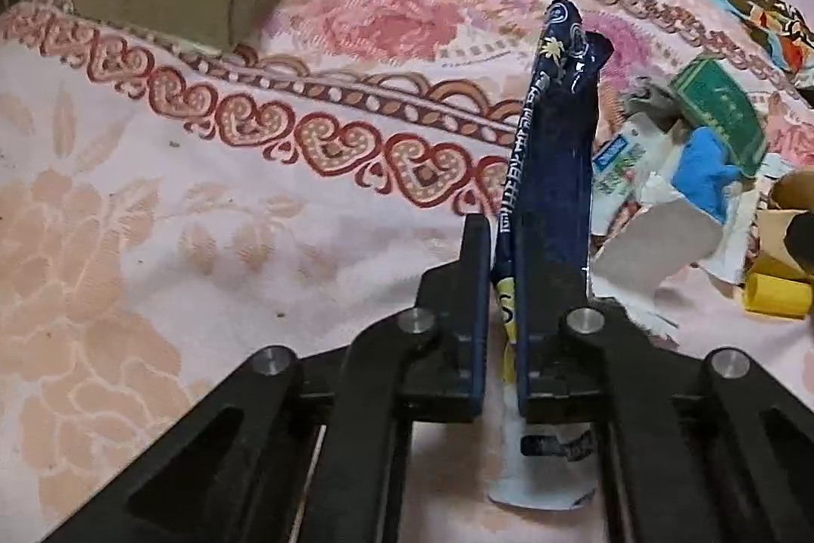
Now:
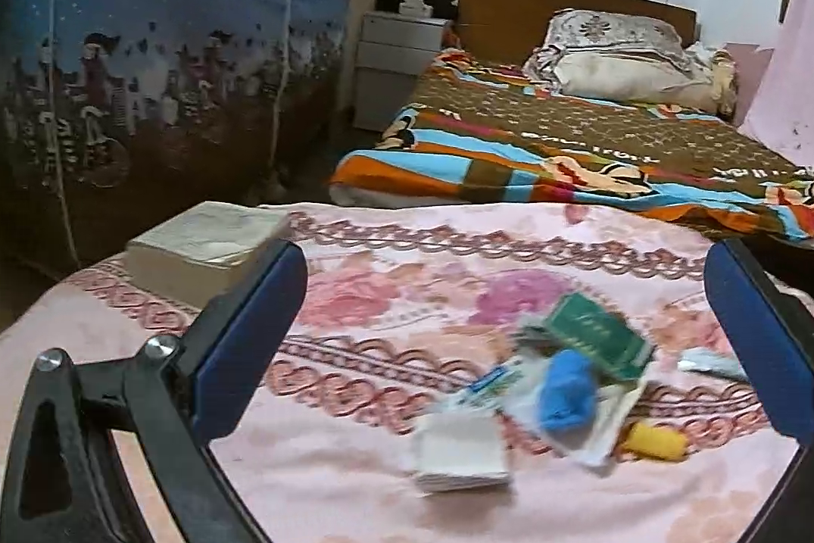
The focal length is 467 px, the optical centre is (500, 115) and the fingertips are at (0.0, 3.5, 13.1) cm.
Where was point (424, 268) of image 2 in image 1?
out of view
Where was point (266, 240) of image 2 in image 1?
out of view
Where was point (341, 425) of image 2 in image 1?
[431, 223]
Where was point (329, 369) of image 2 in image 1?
[397, 127]
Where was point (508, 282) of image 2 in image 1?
[589, 25]
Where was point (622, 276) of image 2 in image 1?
[696, 49]
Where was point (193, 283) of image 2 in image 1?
out of view
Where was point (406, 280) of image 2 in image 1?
[466, 2]
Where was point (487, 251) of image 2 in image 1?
out of view
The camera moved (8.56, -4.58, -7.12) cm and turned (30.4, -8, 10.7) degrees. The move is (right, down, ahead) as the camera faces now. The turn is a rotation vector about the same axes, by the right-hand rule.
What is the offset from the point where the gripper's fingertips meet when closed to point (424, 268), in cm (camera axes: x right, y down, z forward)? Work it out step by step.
Same point in image 1: out of view, so can't triangulate
Estimated depth ≈ 33.1 cm
Right of the camera ≈ -5.6 cm
Down from the camera ≈ 11.4 cm
From the fingertips = (right, down, depth) - fingertips = (-5.6, 11.4, 33.1) - (0.0, 3.5, 13.1) = (-5.6, 7.9, 20.0) cm
Would closing now pinch that exact spot? no
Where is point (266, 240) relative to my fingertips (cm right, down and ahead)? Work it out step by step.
Same point in image 1: out of view, so can't triangulate
Estimated depth ≈ 29.5 cm
Right of the camera ≈ -16.7 cm
Down from the camera ≈ 9.0 cm
From the fingertips = (right, down, depth) - fingertips = (-16.7, 9.0, 29.5) - (0.0, 3.5, 13.1) = (-16.7, 5.5, 16.4) cm
Would closing now pinch that exact spot? no
